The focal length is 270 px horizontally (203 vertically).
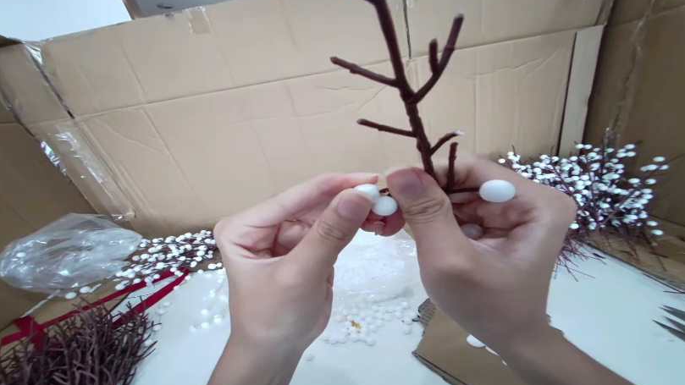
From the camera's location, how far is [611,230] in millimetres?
494

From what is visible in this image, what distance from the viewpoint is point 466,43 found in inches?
20.69

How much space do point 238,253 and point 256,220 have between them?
0.021 m

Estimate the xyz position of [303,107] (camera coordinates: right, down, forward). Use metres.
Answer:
(-0.081, -0.234, 0.571)

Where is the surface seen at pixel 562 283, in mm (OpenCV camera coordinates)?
(308, 171, 389)

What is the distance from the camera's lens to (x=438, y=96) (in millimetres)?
576

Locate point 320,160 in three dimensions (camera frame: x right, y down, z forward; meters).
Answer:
(-0.052, -0.098, 0.630)

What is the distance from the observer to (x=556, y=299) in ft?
1.183

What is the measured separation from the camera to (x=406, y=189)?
0.104 meters

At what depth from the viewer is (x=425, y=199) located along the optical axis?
0.105 m

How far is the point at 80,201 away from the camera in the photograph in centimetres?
64.9

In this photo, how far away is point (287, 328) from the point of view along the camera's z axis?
0.358 feet

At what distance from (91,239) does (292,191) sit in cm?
68.7

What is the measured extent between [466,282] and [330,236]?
51mm

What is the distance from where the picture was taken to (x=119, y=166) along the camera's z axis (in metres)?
0.618
